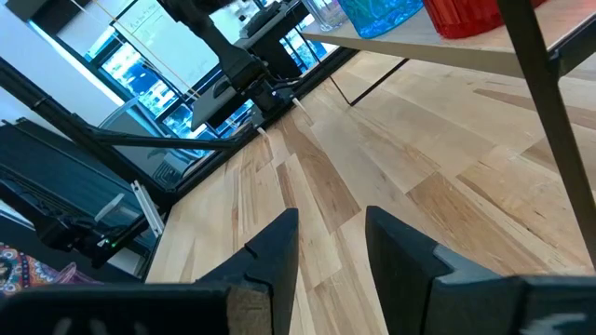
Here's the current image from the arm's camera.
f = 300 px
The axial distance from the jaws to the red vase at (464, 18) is 5 centimetres.
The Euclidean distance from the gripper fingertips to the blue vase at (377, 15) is 16 centimetres.
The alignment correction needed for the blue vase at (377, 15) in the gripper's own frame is 4 centimetres right and 8 centimetres up.
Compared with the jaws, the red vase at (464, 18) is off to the right.
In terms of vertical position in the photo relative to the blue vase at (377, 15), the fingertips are further down.
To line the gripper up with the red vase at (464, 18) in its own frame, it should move 6 centimetres right and 7 centimetres up.
